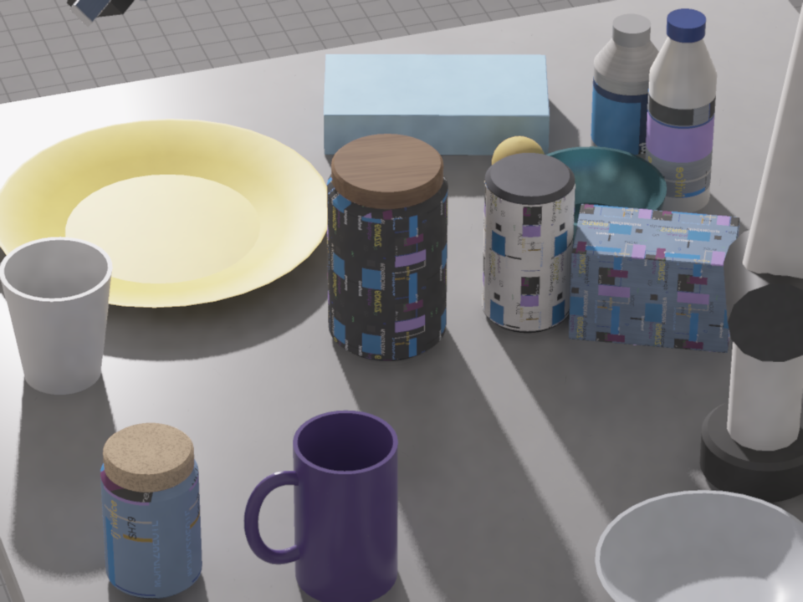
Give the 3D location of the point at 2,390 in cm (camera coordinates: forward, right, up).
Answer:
(260.7, -29.0, -6.5)

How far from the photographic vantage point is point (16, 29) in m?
4.368

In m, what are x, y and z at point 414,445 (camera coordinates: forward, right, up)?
(2.554, 0.009, -0.103)

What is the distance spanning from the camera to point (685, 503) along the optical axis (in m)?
2.460

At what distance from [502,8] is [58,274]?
73.46 inches

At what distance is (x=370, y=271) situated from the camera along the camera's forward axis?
2585 mm

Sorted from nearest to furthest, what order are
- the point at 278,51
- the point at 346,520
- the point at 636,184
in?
the point at 346,520
the point at 636,184
the point at 278,51

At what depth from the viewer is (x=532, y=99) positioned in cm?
286.3

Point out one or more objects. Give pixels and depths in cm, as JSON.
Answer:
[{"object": "can", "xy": [528, 242], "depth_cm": 261.4}]

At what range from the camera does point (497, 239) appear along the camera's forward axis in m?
2.625

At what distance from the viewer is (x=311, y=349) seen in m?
2.648

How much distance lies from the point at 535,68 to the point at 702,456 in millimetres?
496

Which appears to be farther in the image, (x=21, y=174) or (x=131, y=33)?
(x=131, y=33)

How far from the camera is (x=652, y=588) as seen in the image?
2.419 meters

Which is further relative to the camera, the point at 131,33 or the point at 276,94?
the point at 131,33

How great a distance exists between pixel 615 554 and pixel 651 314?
0.885 feet

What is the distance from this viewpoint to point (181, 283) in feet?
8.891

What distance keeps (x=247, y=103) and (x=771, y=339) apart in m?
0.656
